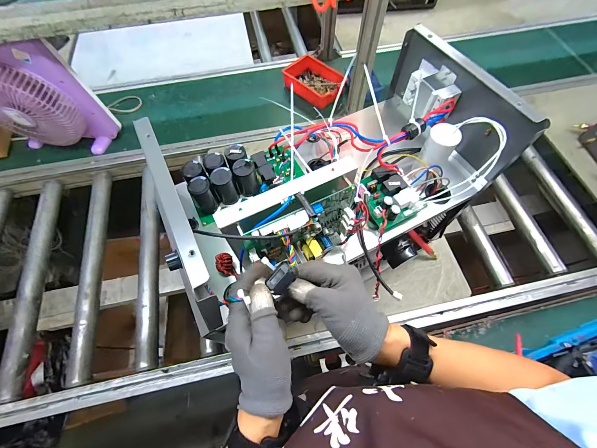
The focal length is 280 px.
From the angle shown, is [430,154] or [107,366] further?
[107,366]

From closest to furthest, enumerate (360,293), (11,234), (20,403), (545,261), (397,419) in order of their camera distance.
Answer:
(397,419), (360,293), (20,403), (545,261), (11,234)

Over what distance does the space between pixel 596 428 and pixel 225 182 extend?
46.4 centimetres

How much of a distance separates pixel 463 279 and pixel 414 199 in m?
0.37

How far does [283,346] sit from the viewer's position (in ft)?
0.88

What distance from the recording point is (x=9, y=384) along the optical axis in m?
0.61

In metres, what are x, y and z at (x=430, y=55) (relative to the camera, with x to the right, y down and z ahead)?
(0.227, -0.290, 0.474)

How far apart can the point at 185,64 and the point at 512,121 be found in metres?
1.13

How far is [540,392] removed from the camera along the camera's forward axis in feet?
0.87

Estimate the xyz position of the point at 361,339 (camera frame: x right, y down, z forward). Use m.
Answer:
(0.064, 0.118, 0.280)

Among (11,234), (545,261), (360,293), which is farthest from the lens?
(11,234)

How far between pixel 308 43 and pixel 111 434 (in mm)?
2117

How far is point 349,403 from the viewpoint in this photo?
242 millimetres

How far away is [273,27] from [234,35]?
605mm

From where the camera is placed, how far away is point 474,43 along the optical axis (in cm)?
134.3

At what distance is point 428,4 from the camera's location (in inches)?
48.83

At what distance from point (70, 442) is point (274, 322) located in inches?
56.19

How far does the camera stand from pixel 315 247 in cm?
37.6

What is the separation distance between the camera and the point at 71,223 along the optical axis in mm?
1447

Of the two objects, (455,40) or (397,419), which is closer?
(397,419)

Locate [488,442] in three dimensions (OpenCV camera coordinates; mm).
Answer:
(128, 147, 186)

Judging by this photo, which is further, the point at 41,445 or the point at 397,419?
the point at 41,445

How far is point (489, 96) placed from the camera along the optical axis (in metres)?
0.42
